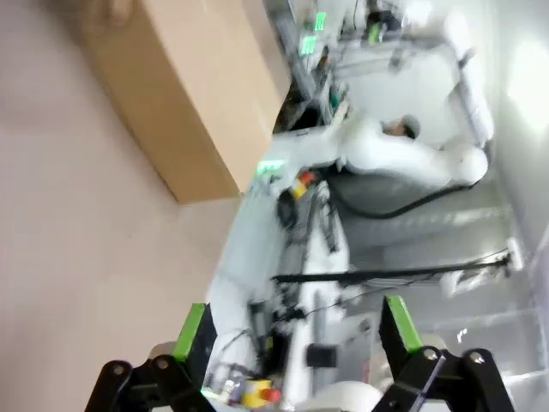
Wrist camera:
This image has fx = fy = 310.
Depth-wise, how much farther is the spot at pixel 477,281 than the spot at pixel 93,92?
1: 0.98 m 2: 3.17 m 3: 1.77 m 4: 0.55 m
1
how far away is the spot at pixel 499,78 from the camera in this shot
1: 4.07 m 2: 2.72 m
2
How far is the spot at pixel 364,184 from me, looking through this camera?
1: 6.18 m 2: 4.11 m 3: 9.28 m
2
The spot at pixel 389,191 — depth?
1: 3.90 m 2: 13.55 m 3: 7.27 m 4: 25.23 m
1
